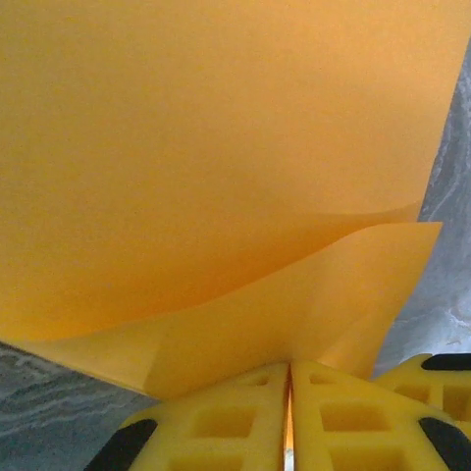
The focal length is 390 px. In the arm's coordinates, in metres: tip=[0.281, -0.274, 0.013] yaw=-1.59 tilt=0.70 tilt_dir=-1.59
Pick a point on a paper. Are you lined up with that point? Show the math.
Paper: at (206, 147)
Where the gripper would land if it went straight down: (283, 379)
Offset right in the image ~ -0.016 m
Offset up in the image ~ 0.059 m
Image right, in the arm's axes = (cos(yaw), sin(yaw)) = (cos(-1.59), sin(-1.59)) = (-0.019, -1.000)
Image up, in the arm's axes = (-sin(yaw), cos(yaw)) = (1.000, -0.019)
Move = offset right * image right + offset up * image up = -0.016 * (-0.019, -1.000) + 0.059 * (1.000, -0.019) = (0.059, 0.015) m
Goal = tip + move = (0.281, -0.274) + (0.059, 0.015) = (0.340, -0.259) m
Distance to move = sqrt(0.059**2 + 0.015**2) = 0.061 m
Lined up (within 0.02 m)? 0.061 >= 0.02, so no
